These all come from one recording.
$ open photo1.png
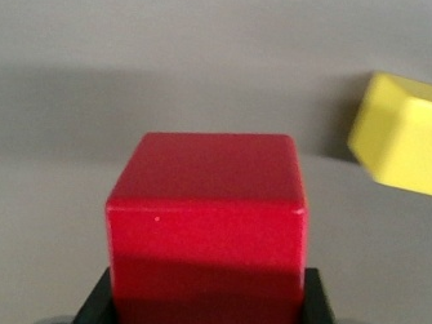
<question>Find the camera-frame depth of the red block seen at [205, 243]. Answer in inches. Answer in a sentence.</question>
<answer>The red block seen at [205, 243] lies at roughly 4.9 in from the camera.</answer>
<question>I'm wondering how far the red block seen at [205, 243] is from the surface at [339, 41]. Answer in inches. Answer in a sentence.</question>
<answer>The actual distance between the surface at [339, 41] and the red block seen at [205, 243] is close to 7.5 in.</answer>
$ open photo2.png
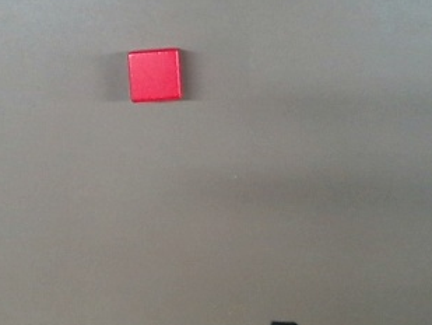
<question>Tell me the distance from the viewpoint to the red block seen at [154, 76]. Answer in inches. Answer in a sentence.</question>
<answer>The z-distance from the camera to the red block seen at [154, 76] is 20.7 in.</answer>
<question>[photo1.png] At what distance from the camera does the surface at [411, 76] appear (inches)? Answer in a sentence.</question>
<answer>From where the picture was taken, the surface at [411, 76] is about 11.3 in away.</answer>
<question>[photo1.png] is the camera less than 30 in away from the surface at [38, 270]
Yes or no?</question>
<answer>yes</answer>
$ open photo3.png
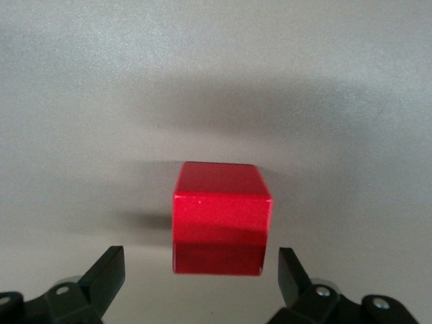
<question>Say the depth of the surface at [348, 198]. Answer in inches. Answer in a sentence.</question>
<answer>The estimated depth of the surface at [348, 198] from the camera is 7.2 in.</answer>
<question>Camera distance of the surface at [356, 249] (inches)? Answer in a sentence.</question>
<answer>The distance between the lens and the surface at [356, 249] is 7.7 in.</answer>
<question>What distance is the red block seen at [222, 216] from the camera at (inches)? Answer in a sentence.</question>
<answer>From where the picture was taken, the red block seen at [222, 216] is about 5.1 in away.</answer>
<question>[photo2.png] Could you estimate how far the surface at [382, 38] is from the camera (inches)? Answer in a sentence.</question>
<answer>Along the camera's viewing axis, the surface at [382, 38] is 23.1 in out.</answer>
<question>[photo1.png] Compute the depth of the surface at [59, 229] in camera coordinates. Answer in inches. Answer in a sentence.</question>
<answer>The camera depth at the surface at [59, 229] is 12.8 in.</answer>
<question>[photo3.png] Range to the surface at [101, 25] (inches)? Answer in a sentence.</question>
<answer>The distance between the lens and the surface at [101, 25] is 5.7 in.</answer>
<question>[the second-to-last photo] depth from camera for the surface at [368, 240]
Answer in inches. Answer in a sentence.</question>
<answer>Seen from the camera, the surface at [368, 240] lies at a depth of 25.2 in.</answer>
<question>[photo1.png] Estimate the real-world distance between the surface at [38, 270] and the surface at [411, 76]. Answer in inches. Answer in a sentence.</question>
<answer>The real-world distance between the surface at [38, 270] and the surface at [411, 76] is approximately 10.5 in.</answer>
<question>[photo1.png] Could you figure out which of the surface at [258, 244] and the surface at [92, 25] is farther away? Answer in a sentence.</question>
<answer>Of the surface at [258, 244] and the surface at [92, 25], the one with the larger depth is the surface at [92, 25].</answer>
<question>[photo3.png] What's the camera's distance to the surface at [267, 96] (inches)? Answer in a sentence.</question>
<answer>Relative to the camera, the surface at [267, 96] sits at a depth of 6.3 in.</answer>
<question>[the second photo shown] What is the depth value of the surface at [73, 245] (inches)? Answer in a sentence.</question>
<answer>The distance between the lens and the surface at [73, 245] is 24.2 in.</answer>
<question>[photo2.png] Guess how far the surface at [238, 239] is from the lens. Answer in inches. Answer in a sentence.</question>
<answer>From the lens, the surface at [238, 239] is about 24.7 in away.</answer>
